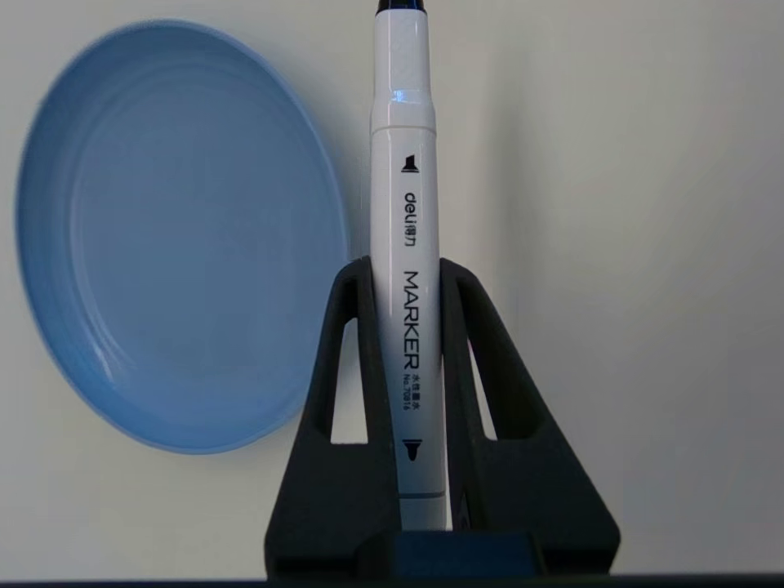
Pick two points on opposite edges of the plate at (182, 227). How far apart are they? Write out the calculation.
True span ≈ 20.0 cm
Edge pixels: (116, 426), (236, 42)
Apparent span = √((236 − 116)² + (426 − 42)²) = 402 px
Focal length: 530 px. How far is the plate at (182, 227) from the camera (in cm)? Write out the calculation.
Distance = focal length × true span ÷ apparent span = 530 × 20.0 ÷ 402 = 26.4 cm
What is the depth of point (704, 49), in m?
0.174
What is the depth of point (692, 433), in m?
0.193
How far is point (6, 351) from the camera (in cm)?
37.0
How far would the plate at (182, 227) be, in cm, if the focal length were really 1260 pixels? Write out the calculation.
Distance = focal length × true span ÷ apparent span = 1260 × 20.0 ÷ 402 = 62.7 cm
